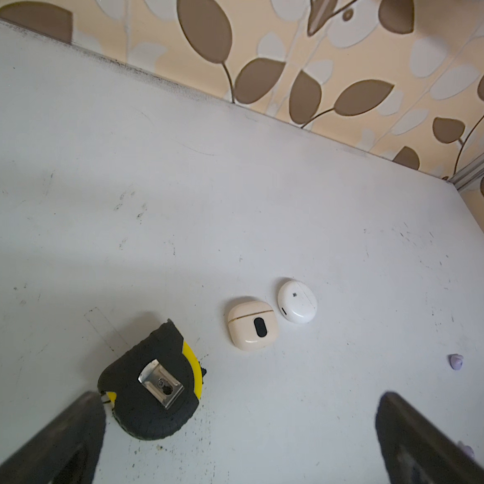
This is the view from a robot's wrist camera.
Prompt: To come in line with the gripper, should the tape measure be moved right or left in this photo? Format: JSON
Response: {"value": "right"}

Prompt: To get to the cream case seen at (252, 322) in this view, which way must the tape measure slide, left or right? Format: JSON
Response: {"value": "right"}

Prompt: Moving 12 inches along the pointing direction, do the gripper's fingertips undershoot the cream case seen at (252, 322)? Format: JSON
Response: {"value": false}

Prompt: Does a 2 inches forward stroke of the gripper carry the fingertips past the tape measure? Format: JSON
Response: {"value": false}

